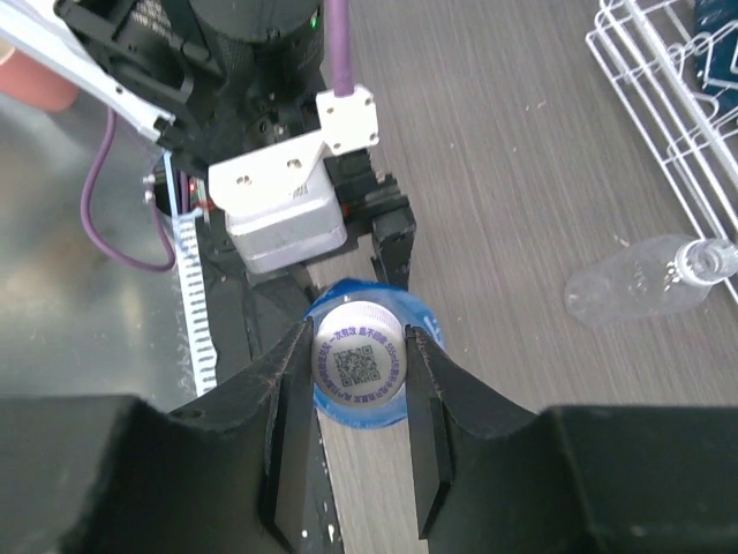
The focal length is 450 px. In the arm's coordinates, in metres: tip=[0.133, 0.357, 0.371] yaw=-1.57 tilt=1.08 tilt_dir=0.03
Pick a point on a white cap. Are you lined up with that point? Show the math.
White cap: at (360, 357)
Spot straight below the gripper: (362, 330)
Error right in the picture ≈ 0.001 m
Error up in the picture ≈ -0.009 m
Picture right, in the arm's axes = (cos(yaw), sin(yaw)) = (cos(-1.57), sin(-1.57)) = (0.001, -1.000)
Picture up, in the arm's axes = (-sin(yaw), cos(yaw)) = (1.000, 0.001)
Move = error right × picture right + error up × picture up = 0.001 × (0.001, -1.000) + (-0.009) × (1.000, 0.001) = (-0.009, -0.001) m
New position = tip + move = (0.133, 0.357) + (-0.009, -0.001) = (0.124, 0.356) m
Distance to move = √((-0.009)² + (-0.001)²) = 0.009 m
Lined up (within 0.02 m)? 0.009 < 0.02, so yes
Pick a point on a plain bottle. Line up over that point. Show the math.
Plain bottle: at (662, 276)
Spot straight below the gripper: (362, 330)
Error right in the picture ≈ 0.205 m
Error up in the picture ≈ 0.056 m
Picture right, in the arm's axes = (cos(yaw), sin(yaw)) = (cos(-1.57), sin(-1.57)) = (0.001, -1.000)
Picture up, in the arm's axes = (-sin(yaw), cos(yaw)) = (1.000, 0.001)
Move = error right × picture right + error up × picture up = 0.205 × (0.001, -1.000) + 0.056 × (1.000, 0.001) = (0.056, -0.205) m
New position = tip + move = (0.133, 0.357) + (0.056, -0.205) = (0.189, 0.152) m
Distance to move = √(0.056² + (-0.205)²) = 0.213 m
Lined up already (within 0.02 m)? 0.213 ≥ 0.02, so no
